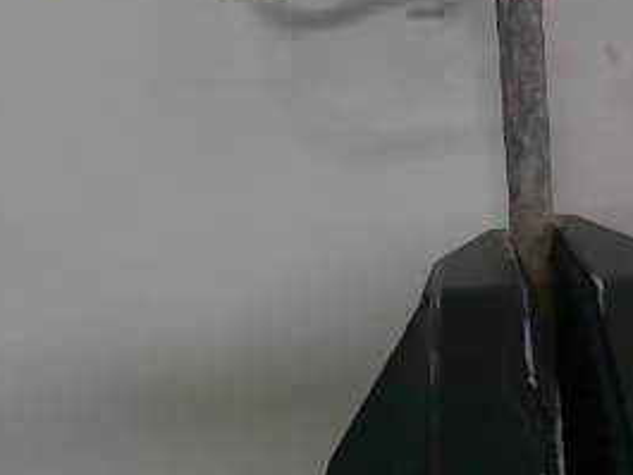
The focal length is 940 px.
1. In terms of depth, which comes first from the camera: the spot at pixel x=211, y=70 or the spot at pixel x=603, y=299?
The spot at pixel x=603, y=299
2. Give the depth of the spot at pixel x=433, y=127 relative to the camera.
11.3 cm
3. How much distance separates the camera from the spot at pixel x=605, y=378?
6.8 cm
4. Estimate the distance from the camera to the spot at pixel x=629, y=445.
6.3 cm
